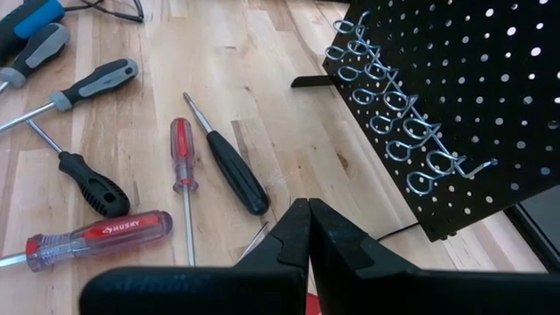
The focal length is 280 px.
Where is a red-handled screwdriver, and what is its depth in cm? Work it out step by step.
Pixel: (109, 235)
Endpoints: (82, 227), (89, 255)
Size in the image = sqrt((89 - 82)^2 + (255 - 227)^2) = 29 px
Actual size: about 2.4 cm
Distance = focal length * actual size / size in the image = 280 * 2.4 / 29 = 23.2 cm
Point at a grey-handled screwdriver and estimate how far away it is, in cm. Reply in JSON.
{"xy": [114, 74], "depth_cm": 33.6}
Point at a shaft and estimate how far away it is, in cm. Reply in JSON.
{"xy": [31, 123], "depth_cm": 29.6}
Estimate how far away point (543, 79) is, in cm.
21.2
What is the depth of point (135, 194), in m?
0.288
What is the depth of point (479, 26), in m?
0.245
